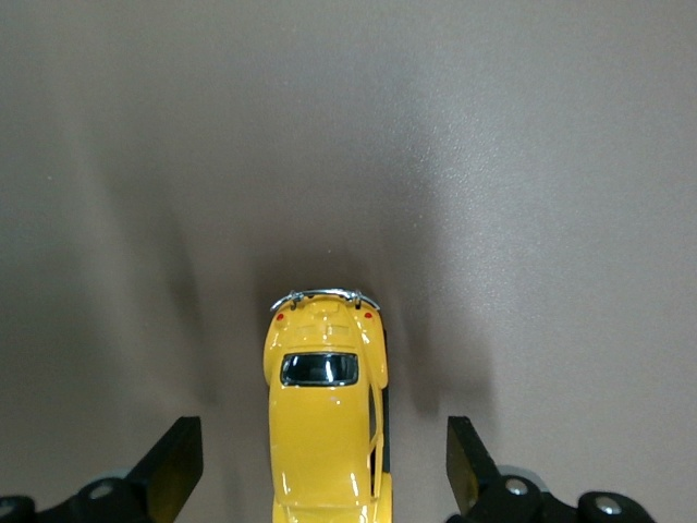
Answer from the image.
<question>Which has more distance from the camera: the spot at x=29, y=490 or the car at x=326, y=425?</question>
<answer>the spot at x=29, y=490</answer>
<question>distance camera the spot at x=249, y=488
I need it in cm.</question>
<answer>17.6 centimetres</answer>
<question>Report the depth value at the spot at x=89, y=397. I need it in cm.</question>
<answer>17.4 centimetres</answer>
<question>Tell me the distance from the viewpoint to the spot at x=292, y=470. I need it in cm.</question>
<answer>13.5 centimetres</answer>
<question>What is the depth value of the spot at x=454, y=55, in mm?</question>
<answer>145 millimetres</answer>
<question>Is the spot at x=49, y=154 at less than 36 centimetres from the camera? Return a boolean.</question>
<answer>true</answer>
